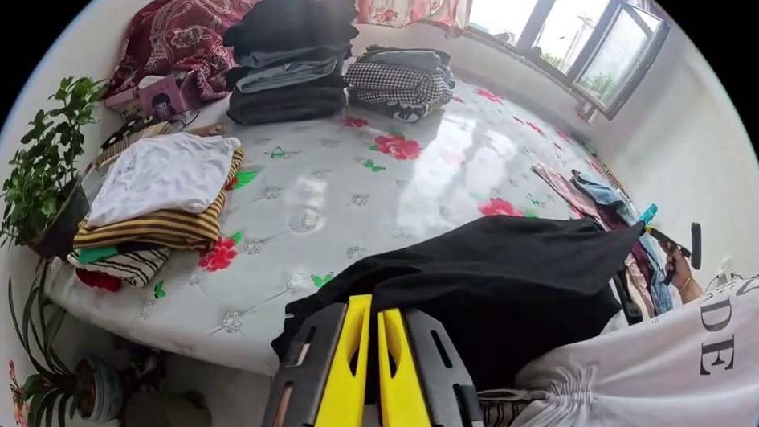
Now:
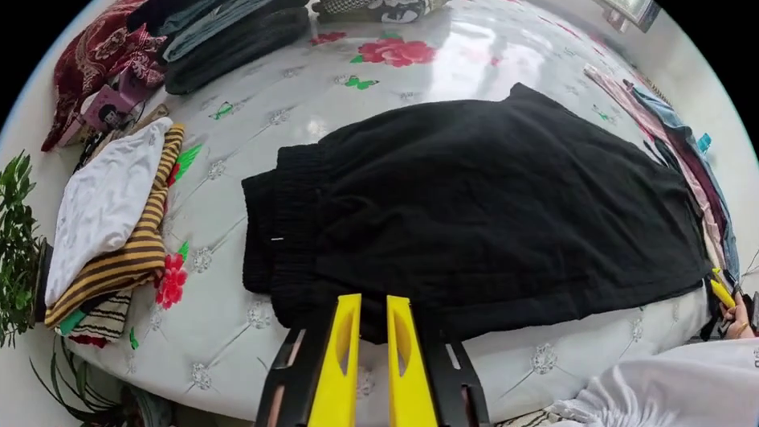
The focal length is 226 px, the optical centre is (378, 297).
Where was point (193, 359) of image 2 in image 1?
[229, 308]
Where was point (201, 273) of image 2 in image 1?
[251, 255]
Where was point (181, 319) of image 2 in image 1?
[223, 280]
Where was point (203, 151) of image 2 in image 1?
[260, 177]
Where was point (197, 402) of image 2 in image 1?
[215, 346]
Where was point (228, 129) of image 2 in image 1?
[282, 169]
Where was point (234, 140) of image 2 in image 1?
[287, 179]
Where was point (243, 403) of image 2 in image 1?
[264, 344]
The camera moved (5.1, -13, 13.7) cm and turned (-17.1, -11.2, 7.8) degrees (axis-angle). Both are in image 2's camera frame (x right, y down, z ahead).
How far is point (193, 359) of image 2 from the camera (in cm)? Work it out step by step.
Match in image 1: (229, 308)
Lens distortion: too large to triangulate
Depth ≈ 21.8 cm
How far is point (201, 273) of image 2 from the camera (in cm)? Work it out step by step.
Match in image 1: (251, 255)
Lens distortion: too large to triangulate
Depth ≈ 23.3 cm
